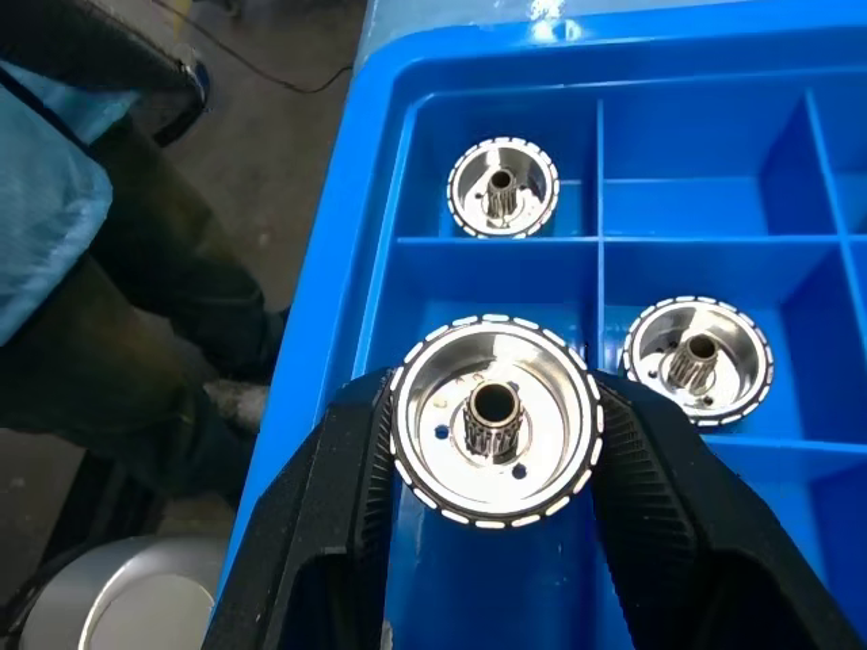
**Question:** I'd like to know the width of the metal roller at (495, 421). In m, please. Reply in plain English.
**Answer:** The real width of the metal roller at (495, 421) is roughly 0.034m.

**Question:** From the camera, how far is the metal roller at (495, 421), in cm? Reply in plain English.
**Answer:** In this image, the depth of the metal roller at (495, 421) is roughly 8.5cm.

